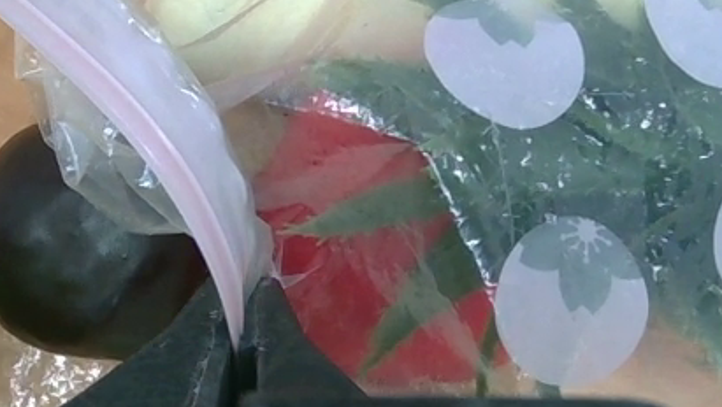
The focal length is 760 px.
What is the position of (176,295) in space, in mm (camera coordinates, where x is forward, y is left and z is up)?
(165, 41, -21)

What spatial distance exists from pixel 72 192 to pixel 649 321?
0.378 feet

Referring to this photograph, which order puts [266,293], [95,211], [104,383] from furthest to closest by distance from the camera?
[95,211]
[266,293]
[104,383]

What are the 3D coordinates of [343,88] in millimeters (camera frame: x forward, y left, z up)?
(140, 4, 21)

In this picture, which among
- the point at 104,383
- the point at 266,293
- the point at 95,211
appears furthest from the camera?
the point at 95,211

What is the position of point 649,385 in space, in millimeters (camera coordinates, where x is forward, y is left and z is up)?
(141, -51, -33)

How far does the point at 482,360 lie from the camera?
5.40 inches

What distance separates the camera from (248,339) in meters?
0.107

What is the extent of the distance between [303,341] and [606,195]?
0.065 meters

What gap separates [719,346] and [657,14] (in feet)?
0.205

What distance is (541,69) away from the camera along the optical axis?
5.57 inches

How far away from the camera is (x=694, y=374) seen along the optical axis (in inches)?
5.70

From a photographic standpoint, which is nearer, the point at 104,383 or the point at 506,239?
the point at 104,383

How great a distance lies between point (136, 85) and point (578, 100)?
0.257 feet

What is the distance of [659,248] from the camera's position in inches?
5.57

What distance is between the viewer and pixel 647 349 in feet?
0.464

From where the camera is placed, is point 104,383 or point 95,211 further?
point 95,211

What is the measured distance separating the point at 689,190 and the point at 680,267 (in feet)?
0.046

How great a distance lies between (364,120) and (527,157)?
30 mm

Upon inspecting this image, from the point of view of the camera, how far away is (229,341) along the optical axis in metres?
0.107

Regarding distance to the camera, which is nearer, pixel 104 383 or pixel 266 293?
pixel 104 383

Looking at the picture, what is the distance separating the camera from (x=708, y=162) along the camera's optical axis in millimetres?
143

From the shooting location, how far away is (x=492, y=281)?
0.136 meters
